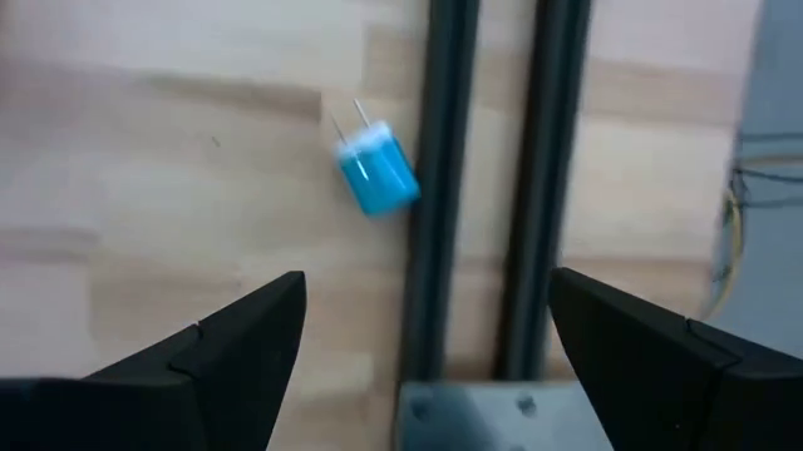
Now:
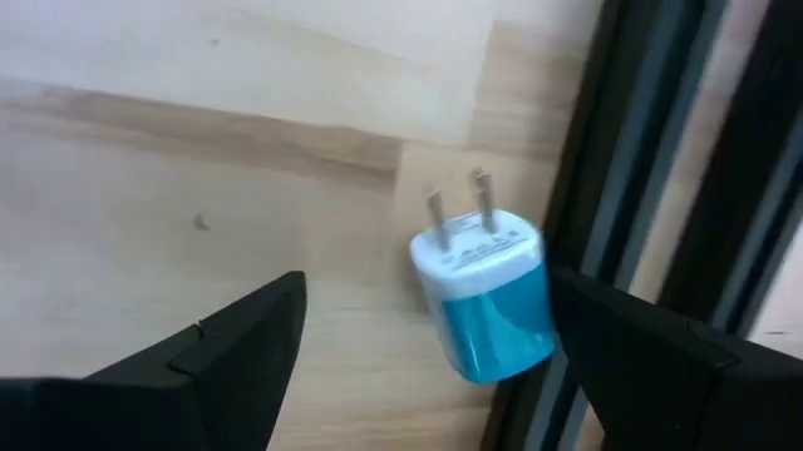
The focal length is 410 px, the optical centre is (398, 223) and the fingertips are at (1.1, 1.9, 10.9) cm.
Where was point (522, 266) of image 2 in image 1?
[381, 141]
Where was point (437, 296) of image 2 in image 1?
[340, 164]
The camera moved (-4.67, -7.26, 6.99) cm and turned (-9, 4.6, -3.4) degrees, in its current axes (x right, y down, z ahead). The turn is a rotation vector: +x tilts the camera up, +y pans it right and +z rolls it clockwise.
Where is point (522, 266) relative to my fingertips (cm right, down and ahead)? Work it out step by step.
Same point in image 1: (381, 141)
Lens distortion: small
With the camera's turn undone = (381, 141) rotated by (9, -4.6, 3.4) degrees = (353, 69)
Disparity in y = 69 − 266 = -197 px
Pixels from centre = 69 − 223 = -154 px
Depth = (focal length × move down − pixels from centre × move ahead) ÷ disparity = (410 × (-7.26) − (-154) × 6.99) ÷ (-197) = (-2976.6 − (-1076.46)) ÷ (-197) = -1900.14 ÷ (-197) = 9.6 cm
Right of the camera = (x − centre x) × depth ÷ focal length = (522 − 398) × 9.6 ÷ 410 = 2.9 cm
Down from the camera = (y − centre y) × depth ÷ focal length = (266 − 223) × 9.6 ÷ 410 = 1.0 cm
From the fingertips = (right, down, depth) − fingertips = (2.9, 1.0, 9.6) − (1.1, 1.9, 10.9) = (1.8, -0.9, -1.3) cm
Would the fingertips close on that exact spot? maybe
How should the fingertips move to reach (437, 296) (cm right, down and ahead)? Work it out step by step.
Same point in image 1: (340, 164)
Lens distortion: small
With the camera's turn undone = (340, 164) rotated by (9, -4.6, 3.4) degrees = (309, 90)
Disparity in y = 90 − 296 = -206 px
Pixels from centre = 90 − 223 = -133 px
Depth = (focal length × move down − pixels from centre × move ahead) ÷ disparity = (410 × (-7.26) − (-133) × 6.99) ÷ (-206) = (-2976.6 − (-929.67)) ÷ (-206) = -2046.93 ÷ (-206) = 9.9 cm
Right of the camera = (x − centre x) × depth ÷ focal length = (437 − 398) × 9.9 ÷ 410 = 0.9 cm
Down from the camera = (y − centre y) × depth ÷ focal length = (296 − 223) × 9.9 ÷ 410 = 1.8 cm
From the fingertips = (right, down, depth) − fingertips = (0.9, 1.8, 9.9) − (1.1, 1.9, 10.9) = (-0.2, -0.1, -1.0) cm
Would the fingertips close on that exact spot? yes
